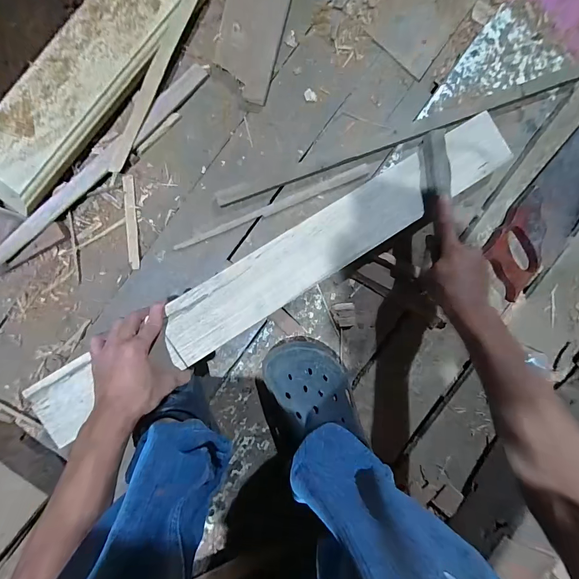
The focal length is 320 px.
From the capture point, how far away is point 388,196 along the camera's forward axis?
1.513ft

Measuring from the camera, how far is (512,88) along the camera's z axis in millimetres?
500

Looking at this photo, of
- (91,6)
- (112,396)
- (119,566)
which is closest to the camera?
(119,566)

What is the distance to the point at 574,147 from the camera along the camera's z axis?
1.692 ft

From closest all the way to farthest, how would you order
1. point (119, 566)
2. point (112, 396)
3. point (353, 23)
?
point (119, 566) < point (112, 396) < point (353, 23)

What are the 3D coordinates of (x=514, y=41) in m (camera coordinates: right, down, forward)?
(0.362, -0.400, 0.507)

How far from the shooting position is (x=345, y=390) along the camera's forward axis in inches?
19.04

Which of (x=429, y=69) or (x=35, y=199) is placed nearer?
(x=35, y=199)

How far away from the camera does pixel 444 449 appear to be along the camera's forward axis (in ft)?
1.782

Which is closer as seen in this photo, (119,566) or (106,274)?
(119,566)

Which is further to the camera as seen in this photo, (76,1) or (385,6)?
(385,6)

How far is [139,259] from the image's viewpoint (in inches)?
19.29

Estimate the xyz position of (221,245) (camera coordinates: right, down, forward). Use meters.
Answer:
(-0.105, -0.068, 0.495)

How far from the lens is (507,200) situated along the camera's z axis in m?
0.520

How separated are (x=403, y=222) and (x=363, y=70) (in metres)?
0.251

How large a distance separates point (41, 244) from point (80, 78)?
239 millimetres

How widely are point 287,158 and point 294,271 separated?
0.619ft

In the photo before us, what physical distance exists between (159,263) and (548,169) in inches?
25.23

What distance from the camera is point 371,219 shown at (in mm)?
454

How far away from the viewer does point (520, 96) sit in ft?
1.597

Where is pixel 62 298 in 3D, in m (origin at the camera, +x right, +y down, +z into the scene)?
(-0.348, 0.014, 0.491)

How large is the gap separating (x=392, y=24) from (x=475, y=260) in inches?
15.42

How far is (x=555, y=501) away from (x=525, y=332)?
33.4cm
